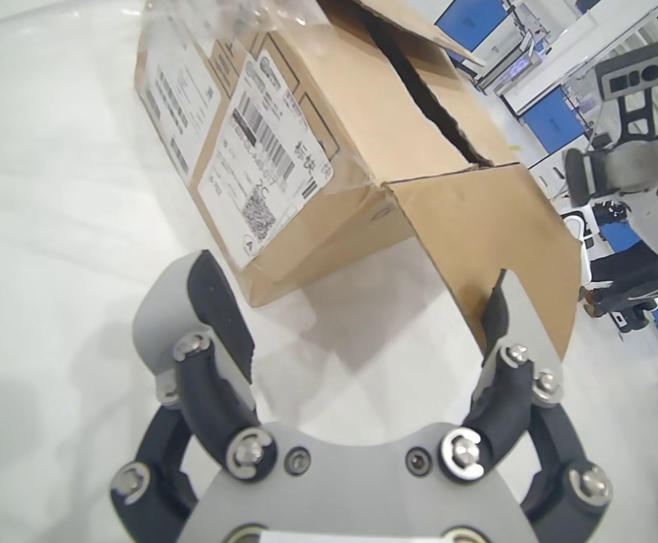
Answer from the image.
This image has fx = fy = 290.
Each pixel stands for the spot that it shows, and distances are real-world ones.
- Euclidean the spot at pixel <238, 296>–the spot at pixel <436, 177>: 0.172m.
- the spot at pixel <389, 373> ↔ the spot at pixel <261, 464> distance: 0.247m.
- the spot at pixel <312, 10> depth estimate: 0.141m.
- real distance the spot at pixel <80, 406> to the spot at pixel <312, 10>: 0.245m.
